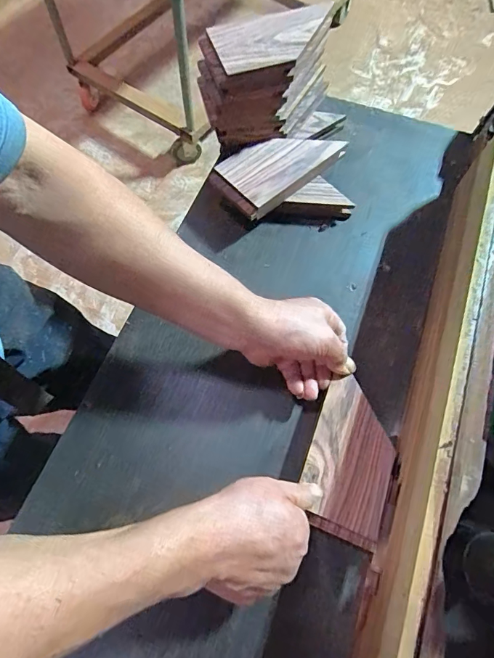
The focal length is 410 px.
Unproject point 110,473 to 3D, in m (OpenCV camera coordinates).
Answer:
(-0.138, 0.144, 0.407)

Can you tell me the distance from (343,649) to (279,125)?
0.531 m

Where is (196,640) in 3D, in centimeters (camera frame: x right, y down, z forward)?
(-4.5, 26.5, 35.9)

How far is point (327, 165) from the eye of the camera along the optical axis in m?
0.511

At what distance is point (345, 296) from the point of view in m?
0.487

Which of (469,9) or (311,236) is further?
(469,9)

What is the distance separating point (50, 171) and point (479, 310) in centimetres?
37.2

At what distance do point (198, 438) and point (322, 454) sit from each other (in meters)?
0.127

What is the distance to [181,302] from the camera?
35.9 centimetres

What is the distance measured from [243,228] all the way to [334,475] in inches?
11.94

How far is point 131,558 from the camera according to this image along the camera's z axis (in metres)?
0.268

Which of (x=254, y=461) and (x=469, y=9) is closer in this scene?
(x=254, y=461)

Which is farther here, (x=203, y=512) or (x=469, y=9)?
(x=469, y=9)

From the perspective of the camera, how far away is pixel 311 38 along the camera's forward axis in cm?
42.5

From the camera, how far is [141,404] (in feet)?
1.448

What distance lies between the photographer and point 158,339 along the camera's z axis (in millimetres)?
463

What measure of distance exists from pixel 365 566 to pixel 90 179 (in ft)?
1.328

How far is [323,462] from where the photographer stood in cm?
39.4

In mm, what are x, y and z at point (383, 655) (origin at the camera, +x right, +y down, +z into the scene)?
(90, 217, 288)

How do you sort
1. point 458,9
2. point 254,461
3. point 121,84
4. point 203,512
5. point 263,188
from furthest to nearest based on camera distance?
point 458,9 → point 121,84 → point 263,188 → point 254,461 → point 203,512

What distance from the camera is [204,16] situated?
2036 millimetres

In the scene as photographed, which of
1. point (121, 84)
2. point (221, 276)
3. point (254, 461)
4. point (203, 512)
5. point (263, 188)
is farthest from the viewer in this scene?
point (121, 84)

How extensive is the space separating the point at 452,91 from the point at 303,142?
195.9 centimetres
